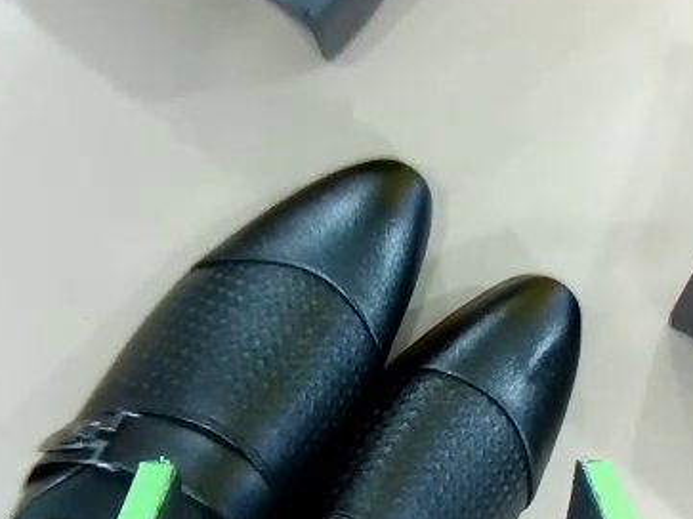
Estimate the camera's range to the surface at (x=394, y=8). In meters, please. 0.324 meters
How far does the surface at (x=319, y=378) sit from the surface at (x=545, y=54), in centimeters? 20.5 centimeters
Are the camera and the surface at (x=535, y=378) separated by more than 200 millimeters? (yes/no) Yes
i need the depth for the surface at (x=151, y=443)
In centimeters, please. 20.2 centimeters
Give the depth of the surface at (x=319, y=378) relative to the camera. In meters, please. 0.232 meters
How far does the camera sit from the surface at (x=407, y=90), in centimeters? 31.7 centimeters
